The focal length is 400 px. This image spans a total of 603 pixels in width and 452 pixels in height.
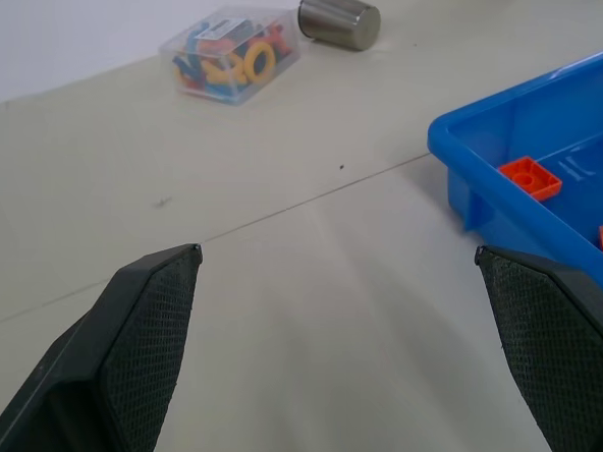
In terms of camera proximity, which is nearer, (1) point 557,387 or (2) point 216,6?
(1) point 557,387

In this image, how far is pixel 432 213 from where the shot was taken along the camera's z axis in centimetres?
25.9

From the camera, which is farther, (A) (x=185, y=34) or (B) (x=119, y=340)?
(A) (x=185, y=34)

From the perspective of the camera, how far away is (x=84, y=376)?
0.055 metres

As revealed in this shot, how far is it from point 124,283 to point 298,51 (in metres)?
0.452

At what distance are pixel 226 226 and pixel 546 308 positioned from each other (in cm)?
24.1

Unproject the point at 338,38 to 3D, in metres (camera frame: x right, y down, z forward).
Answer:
(0.041, -0.209, 0.444)

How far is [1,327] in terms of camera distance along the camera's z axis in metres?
0.265

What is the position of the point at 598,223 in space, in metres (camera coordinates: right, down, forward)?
(0.169, -0.001, 0.225)

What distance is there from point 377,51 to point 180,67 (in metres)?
0.217

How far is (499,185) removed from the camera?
0.601 feet

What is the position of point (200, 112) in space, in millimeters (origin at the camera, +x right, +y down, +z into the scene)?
(-108, -120, 425)

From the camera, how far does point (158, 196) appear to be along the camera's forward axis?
1.094ft

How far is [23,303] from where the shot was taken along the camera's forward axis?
0.905 feet

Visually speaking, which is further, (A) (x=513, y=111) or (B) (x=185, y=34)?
(B) (x=185, y=34)

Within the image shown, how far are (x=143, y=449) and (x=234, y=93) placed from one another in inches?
15.29

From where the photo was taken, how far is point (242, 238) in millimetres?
280

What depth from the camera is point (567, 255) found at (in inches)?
6.05

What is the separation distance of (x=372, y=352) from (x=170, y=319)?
14.3 centimetres

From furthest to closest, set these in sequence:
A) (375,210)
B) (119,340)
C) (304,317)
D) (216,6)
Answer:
(216,6) → (375,210) → (304,317) → (119,340)

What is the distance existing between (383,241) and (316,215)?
5.4 cm

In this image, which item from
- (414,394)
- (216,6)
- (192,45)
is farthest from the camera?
(216,6)

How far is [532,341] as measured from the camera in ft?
0.252
